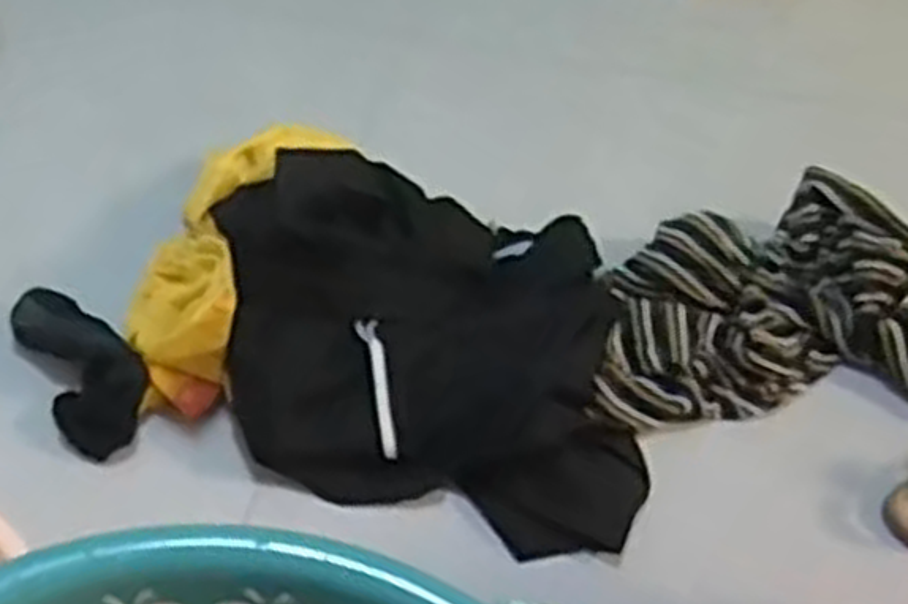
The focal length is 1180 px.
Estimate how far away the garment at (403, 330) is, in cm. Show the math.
Opposite edges: (227, 352), (603, 352)
Actual size ≈ 32.3 cm
Size in pixels = 603 - 227 = 376 px
Distance from the camera = focal length · actual size / size in pixels = 1180 · 32.3 / 376 = 101.4 cm
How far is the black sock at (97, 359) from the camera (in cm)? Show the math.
Opposite edges: (29, 289), (109, 456)
Actual size ≈ 16.0 cm
Size in pixels = √((109 - 29)² + (456 - 289)²) = 185 px
Distance from the camera = focal length · actual size / size in pixels = 1180 · 16.0 / 185 = 102.1 cm
